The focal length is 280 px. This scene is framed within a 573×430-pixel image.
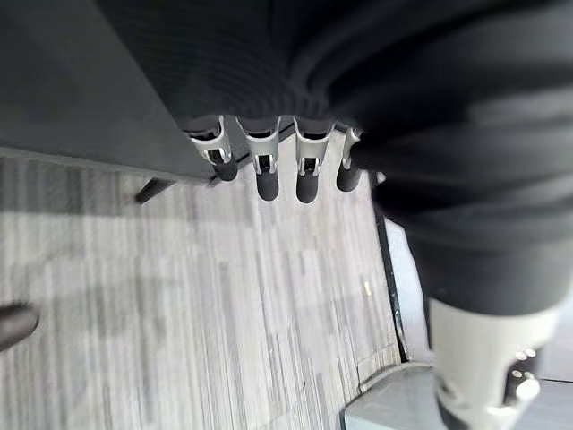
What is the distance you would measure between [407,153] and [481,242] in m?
0.03

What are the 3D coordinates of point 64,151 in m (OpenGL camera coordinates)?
(-0.250, 0.089, -0.312)

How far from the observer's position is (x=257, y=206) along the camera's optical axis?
2.887 feet

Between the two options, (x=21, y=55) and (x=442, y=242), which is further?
(x=21, y=55)

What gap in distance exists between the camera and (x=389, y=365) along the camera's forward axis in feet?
3.94

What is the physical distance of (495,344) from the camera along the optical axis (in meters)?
0.07

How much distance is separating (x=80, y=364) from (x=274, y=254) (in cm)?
52.5

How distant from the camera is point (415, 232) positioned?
0.07 m

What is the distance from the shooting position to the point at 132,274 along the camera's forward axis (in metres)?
0.59

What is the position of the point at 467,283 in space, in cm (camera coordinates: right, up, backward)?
(4.2, -1.2, -6.7)

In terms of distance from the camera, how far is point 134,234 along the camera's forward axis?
61.6 centimetres

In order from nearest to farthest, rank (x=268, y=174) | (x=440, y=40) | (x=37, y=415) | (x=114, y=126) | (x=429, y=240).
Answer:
1. (x=440, y=40)
2. (x=429, y=240)
3. (x=268, y=174)
4. (x=114, y=126)
5. (x=37, y=415)

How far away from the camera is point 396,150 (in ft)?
0.20

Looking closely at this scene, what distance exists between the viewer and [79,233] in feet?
1.79

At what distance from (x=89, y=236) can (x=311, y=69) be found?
2.095 ft

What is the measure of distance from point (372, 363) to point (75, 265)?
3.434 feet

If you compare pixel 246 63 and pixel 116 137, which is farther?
pixel 116 137

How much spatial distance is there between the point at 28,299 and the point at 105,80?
45.8 cm

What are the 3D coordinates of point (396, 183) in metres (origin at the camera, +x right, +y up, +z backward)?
(0.025, 0.012, -0.069)

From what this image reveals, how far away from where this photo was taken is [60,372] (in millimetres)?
484

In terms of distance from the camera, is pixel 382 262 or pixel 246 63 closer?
pixel 246 63

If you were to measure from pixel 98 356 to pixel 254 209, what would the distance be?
518 mm

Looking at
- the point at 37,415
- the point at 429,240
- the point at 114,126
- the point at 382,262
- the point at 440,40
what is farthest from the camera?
the point at 382,262
